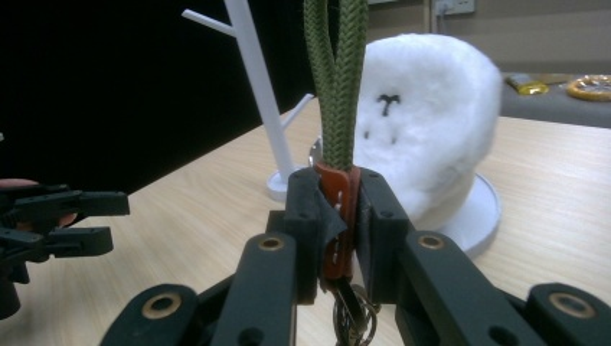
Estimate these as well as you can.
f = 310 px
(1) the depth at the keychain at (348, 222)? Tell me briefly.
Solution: Somewhere near 0.091 metres.
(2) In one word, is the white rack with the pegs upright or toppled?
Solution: Upright
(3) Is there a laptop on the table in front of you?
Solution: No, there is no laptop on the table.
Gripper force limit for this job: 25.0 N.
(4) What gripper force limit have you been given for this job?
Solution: The gripper force limit is 25.0 N.
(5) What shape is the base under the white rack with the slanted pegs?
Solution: The base of the white rack is round.
